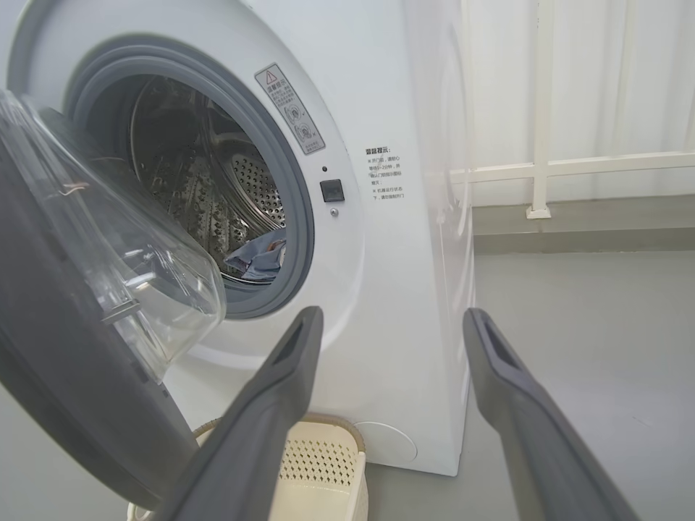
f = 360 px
| viewer distance to the surface at 608,394 | 56 cm |
| lens-to-surface at 391,325 distance | 38 cm |
| the surface at 658,116 farther than the surface at 645,447 by | 36 cm |
| distance the surface at 645,447 to the surface at 391,325 | 45 cm |
| depth of the surface at 475,111 | 99 cm |
| distance camera to the surface at 90,356 | 17 cm |
| the surface at 386,432 depth | 48 cm |
| point-to-point distance the surface at 658,116–the surface at 608,394 | 76 cm |
